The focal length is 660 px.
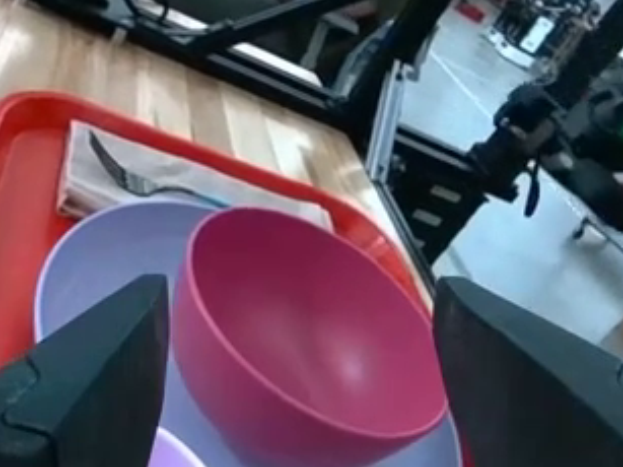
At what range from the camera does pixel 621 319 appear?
3.137m

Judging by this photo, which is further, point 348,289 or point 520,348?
point 348,289

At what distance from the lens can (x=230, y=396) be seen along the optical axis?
28.3 centimetres

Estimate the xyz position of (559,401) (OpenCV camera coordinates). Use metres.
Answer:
(0.026, 0.018, 0.075)

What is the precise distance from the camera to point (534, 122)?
0.903 meters

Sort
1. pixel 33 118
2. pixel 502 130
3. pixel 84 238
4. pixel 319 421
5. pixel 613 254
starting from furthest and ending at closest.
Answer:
pixel 613 254 > pixel 502 130 > pixel 33 118 > pixel 84 238 > pixel 319 421

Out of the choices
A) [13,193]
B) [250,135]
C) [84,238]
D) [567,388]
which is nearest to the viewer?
[567,388]

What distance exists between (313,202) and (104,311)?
514 mm

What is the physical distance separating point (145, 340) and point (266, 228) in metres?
0.294

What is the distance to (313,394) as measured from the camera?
0.376m

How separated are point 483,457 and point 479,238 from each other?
3.274m

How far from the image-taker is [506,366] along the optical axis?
85 millimetres

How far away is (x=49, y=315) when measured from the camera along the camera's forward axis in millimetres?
314

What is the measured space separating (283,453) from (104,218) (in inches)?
6.97

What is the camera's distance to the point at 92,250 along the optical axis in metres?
0.369

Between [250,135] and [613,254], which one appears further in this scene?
[613,254]

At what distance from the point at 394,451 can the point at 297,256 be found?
133 millimetres

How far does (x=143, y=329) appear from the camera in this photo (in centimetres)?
8.6

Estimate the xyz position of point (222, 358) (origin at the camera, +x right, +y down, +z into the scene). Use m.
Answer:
(-0.038, 0.052, 0.278)

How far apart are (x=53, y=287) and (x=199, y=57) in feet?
1.595

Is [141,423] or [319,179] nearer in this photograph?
[141,423]

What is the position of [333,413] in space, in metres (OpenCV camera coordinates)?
(0.011, 0.098, 0.370)

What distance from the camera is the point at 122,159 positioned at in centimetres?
49.2
